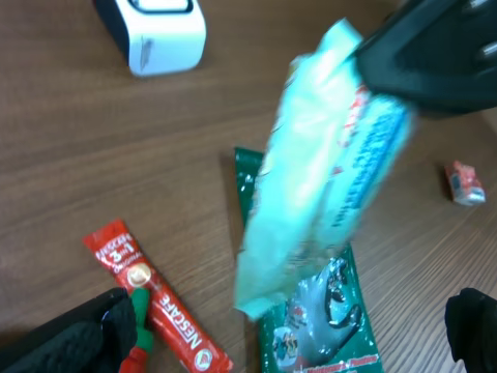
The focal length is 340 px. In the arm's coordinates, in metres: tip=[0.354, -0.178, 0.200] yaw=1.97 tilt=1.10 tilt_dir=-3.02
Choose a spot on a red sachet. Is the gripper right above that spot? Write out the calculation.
Red sachet: pixel (112, 244)
Spot straight below the gripper: (161, 363)
Gap right in the picture ≈ -0.057 m
Gap up in the picture ≈ 0.081 m
Picture right, in the arm's axes = (cos(yaw), sin(yaw)) = (cos(1.97), sin(1.97)) = (-0.389, 0.921)
Picture up, in the arm's axes = (-sin(yaw), cos(yaw)) = (-0.921, -0.389)
Move = gap right * picture right + gap up * picture up = -0.057 * (-0.389, 0.921) + 0.081 * (-0.921, -0.389) = (-0.052, -0.084) m
New position = tip + move = (0.354, -0.178) + (-0.052, -0.084) = (0.302, -0.262) m
Distance to move = sqrt((-0.052)^2 + (-0.084)^2) = 0.099 m
Lined up (within 0.02 m)? 0.099 >= 0.02, so no
